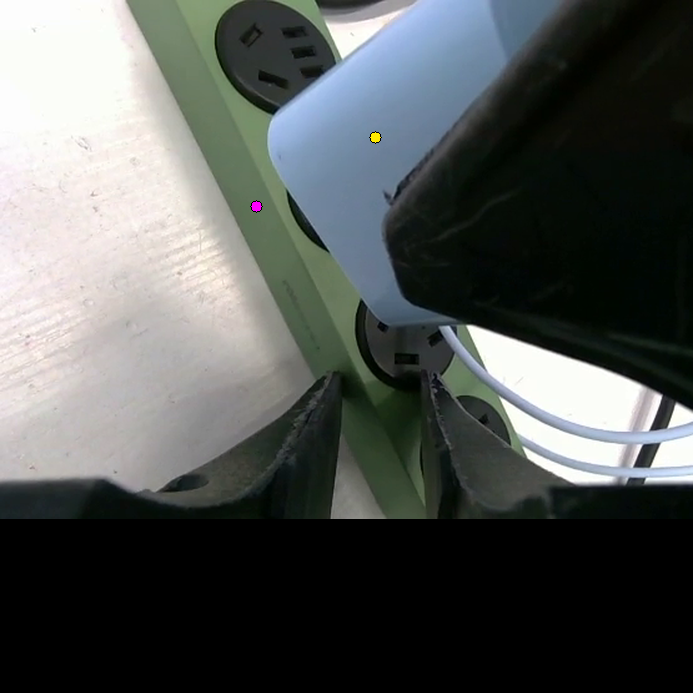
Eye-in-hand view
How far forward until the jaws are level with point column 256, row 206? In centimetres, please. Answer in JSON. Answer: {"result_cm": 3.2}
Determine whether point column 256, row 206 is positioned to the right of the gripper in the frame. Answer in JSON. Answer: {"result": false}
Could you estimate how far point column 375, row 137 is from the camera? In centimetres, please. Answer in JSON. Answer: {"result_cm": 6.0}
